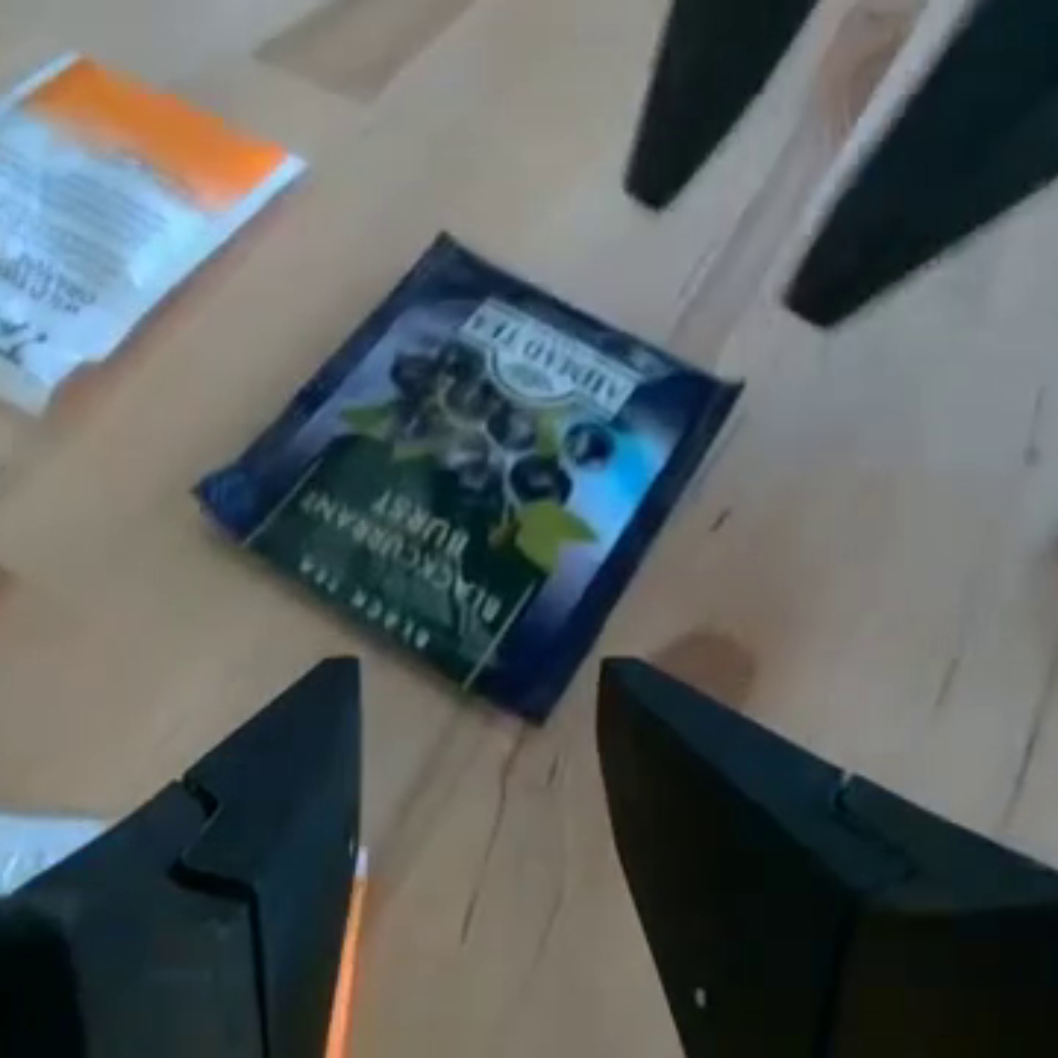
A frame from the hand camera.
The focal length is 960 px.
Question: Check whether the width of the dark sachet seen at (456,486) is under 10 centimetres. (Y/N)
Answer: Y

